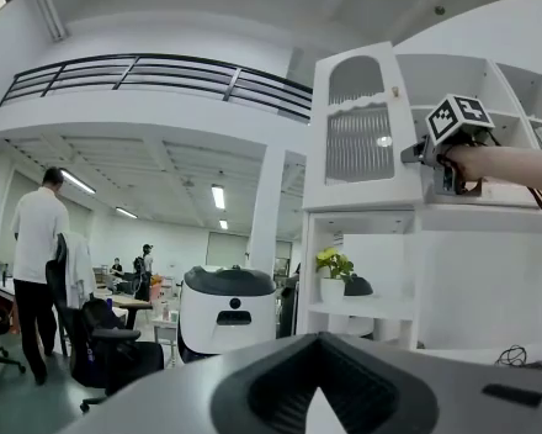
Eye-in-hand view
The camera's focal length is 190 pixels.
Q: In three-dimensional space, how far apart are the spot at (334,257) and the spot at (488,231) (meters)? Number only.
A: 0.541
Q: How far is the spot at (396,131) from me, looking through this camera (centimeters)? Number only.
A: 41.4
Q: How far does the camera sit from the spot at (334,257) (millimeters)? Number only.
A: 479
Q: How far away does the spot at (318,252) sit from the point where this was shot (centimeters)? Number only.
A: 50.3
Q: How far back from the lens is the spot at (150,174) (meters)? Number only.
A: 3.300
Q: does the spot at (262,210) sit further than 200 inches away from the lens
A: No
